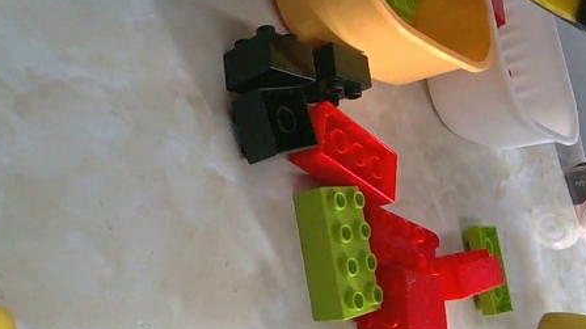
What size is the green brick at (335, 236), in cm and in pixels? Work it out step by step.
Real size ≈ 6.3 cm
Edge pixels: (327, 187), (350, 319)
Apparent size = √((350 - 327)² + (319 - 187)²) = 134 px
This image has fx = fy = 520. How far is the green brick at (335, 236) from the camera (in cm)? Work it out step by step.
Depth = focal length × real size / apparent size = 520 × 6.3 / 134 = 24.4 cm
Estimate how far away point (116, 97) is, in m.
0.207
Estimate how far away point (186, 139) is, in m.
0.226
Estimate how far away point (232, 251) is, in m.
0.228
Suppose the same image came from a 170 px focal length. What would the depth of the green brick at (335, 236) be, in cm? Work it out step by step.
Depth = focal length × real size / apparent size = 170 × 6.3 / 134 = 8.0 cm
